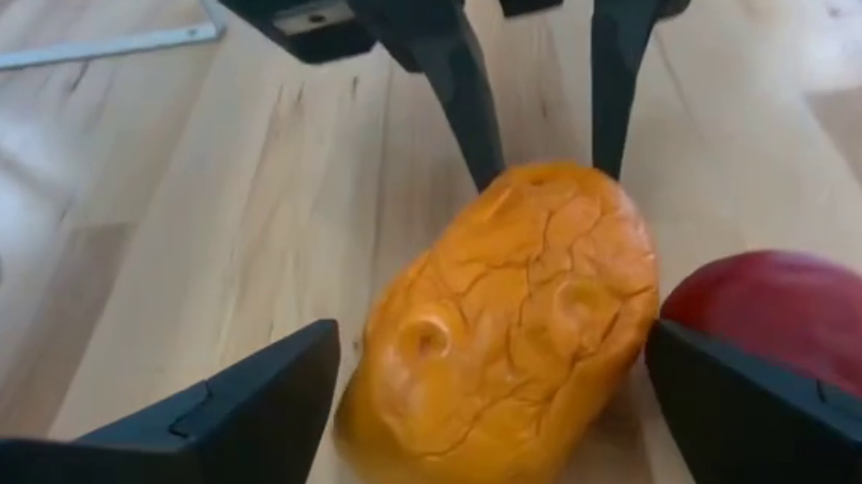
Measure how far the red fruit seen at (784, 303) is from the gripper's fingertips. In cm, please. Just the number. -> 5.8
